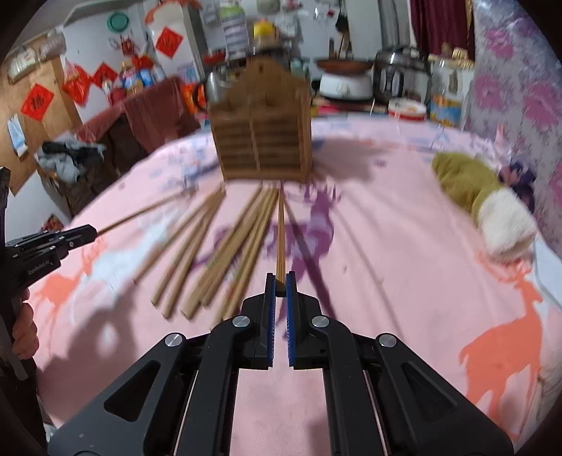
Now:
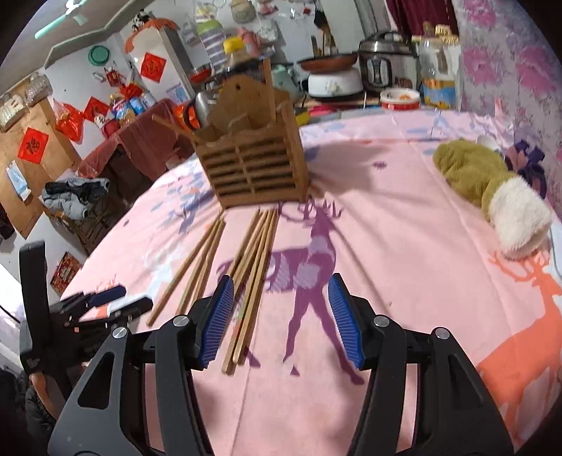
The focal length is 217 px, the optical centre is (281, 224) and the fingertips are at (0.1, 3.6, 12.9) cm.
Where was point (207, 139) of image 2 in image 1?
[224, 110]
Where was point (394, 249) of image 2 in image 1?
[389, 235]
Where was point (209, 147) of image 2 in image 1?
[223, 119]
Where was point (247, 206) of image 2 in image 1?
[249, 180]
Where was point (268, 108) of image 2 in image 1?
[289, 89]
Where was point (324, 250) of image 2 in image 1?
[322, 228]
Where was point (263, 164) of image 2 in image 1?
[274, 142]
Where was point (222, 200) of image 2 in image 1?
[226, 172]
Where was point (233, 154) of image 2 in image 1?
[246, 128]
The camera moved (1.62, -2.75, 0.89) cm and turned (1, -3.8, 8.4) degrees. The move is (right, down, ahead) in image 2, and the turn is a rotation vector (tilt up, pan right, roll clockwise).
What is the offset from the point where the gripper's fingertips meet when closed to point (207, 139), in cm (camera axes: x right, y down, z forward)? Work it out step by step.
Same point in image 1: (224, 110)
Lens distortion: too large to triangulate
Depth ≈ 30.3 cm
Right of the camera ≈ -11.4 cm
Down from the camera ≈ -13.2 cm
From the fingertips = (right, down, depth) - fingertips = (-11.4, -13.2, 30.3) - (0.1, 3.6, 12.9) = (-11.5, -16.8, 17.4) cm
If I closed now, would that point be between the fingertips? no
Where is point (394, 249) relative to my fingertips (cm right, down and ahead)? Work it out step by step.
Same point in image 1: (389, 235)
Lens distortion: too large to triangulate
Depth ≈ 19.4 cm
Right of the camera ≈ 11.3 cm
Down from the camera ≈ 2.5 cm
From the fingertips = (right, down, depth) - fingertips = (11.3, 2.5, 19.4) - (0.1, 3.6, 12.9) = (11.2, -1.1, 6.5) cm
If I closed now, would that point be between the fingertips? no
